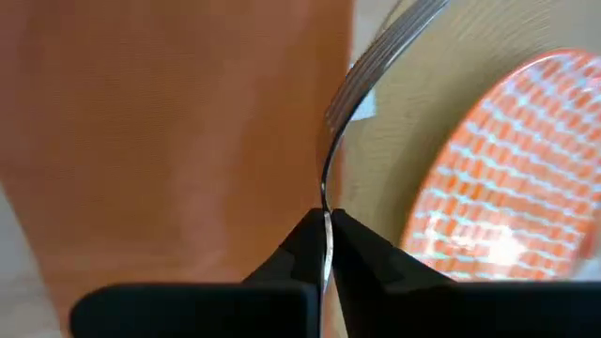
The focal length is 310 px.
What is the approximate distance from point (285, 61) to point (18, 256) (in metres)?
0.115

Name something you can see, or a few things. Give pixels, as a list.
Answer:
- thin silver fork (362, 69)

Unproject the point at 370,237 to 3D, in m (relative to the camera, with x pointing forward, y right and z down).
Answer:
(0.081, 0.018, 0.017)

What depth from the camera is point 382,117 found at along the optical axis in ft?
0.497

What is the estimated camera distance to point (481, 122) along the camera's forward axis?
0.554ft

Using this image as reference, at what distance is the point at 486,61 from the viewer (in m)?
0.167

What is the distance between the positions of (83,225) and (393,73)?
14.4 centimetres

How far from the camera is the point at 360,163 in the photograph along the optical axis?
154mm

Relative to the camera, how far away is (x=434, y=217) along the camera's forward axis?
17.2cm

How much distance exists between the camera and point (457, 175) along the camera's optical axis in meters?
0.171

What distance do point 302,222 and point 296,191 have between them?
45 millimetres

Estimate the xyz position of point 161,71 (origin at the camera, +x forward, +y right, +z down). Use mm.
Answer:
(100, -47, -33)

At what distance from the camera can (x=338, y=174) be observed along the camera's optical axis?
0.488 ft

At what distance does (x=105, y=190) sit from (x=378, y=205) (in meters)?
0.124

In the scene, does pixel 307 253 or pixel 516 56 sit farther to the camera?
pixel 516 56

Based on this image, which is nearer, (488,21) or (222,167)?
(222,167)

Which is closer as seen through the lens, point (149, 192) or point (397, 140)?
point (149, 192)

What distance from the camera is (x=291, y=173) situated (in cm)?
13.1
